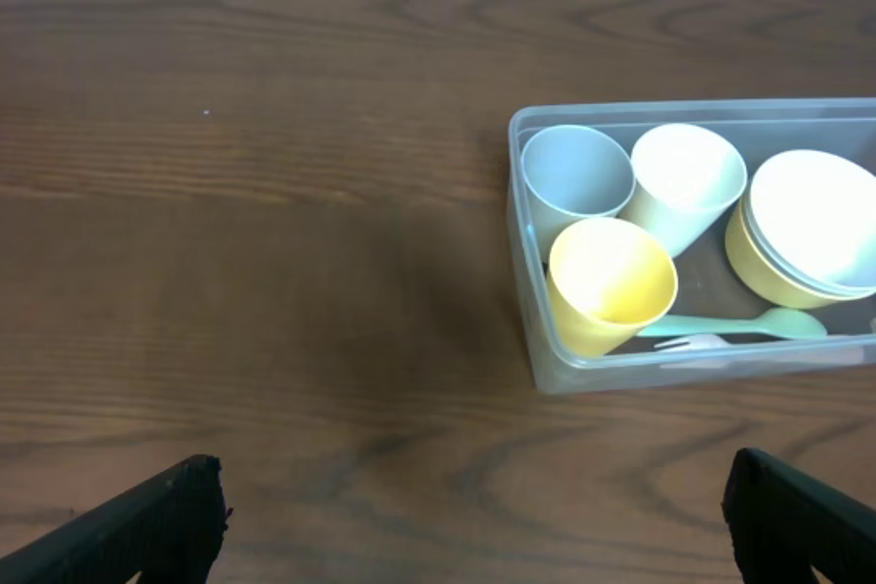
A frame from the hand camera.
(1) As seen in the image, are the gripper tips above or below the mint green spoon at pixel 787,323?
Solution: Below
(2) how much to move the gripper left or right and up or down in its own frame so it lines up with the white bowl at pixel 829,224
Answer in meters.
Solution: 0.284 m right; 0.060 m down
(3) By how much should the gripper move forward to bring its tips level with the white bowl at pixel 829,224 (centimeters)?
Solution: About 31.9 cm
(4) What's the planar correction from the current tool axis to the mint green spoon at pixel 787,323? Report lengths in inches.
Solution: 9.5 in right; 4.8 in down
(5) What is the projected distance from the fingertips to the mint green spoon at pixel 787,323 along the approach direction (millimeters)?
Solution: About 274 mm
